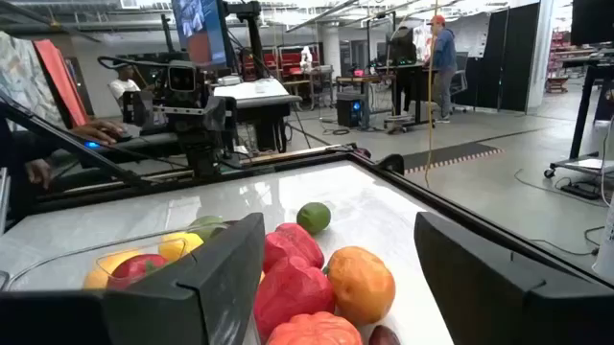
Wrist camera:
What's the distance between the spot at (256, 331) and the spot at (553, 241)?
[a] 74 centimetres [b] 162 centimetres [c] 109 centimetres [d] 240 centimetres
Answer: [d]
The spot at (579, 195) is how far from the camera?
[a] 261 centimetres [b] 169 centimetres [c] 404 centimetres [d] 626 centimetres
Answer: [a]
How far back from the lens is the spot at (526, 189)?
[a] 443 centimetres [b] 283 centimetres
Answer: [b]
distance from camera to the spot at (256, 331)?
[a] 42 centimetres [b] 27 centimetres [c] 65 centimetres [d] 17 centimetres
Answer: [b]
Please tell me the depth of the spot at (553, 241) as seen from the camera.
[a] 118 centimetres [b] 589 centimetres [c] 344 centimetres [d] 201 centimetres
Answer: [d]
